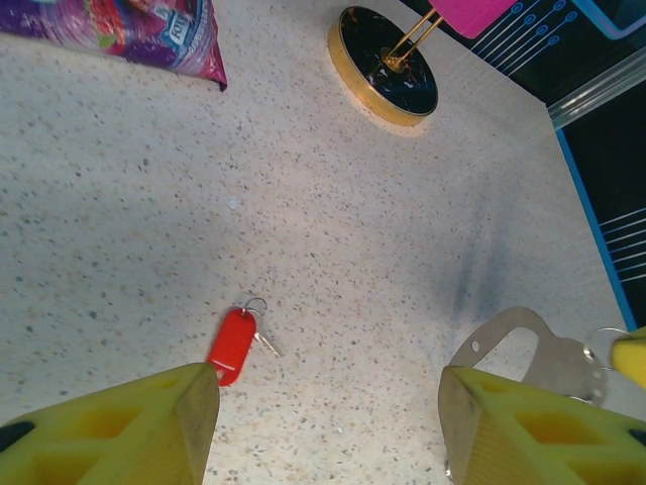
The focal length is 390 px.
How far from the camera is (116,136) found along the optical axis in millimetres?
256

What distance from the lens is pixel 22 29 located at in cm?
23.5

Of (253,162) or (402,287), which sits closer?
(253,162)

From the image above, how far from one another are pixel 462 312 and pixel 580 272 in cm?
31.6

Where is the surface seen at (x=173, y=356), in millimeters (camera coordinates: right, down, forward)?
(-86, 66, 225)

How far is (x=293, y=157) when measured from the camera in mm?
339

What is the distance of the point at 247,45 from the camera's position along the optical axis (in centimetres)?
36.0

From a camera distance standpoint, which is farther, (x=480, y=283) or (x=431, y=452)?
(x=480, y=283)

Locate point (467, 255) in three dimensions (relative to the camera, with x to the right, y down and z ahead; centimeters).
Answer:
(15.9, 1.5, 43.2)

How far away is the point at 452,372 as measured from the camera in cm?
8.6

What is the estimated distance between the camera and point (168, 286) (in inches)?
9.39

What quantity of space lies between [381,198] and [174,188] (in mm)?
197

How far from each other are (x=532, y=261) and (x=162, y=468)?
53.7 cm

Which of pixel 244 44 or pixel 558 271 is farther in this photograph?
pixel 558 271

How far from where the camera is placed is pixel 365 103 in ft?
1.397

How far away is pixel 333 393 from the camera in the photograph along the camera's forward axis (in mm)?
275

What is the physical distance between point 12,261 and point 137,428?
0.615ft

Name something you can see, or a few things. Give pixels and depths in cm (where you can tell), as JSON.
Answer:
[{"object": "grey keyring", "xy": [538, 355]}, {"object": "key", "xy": [232, 346], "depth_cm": 24.2}]
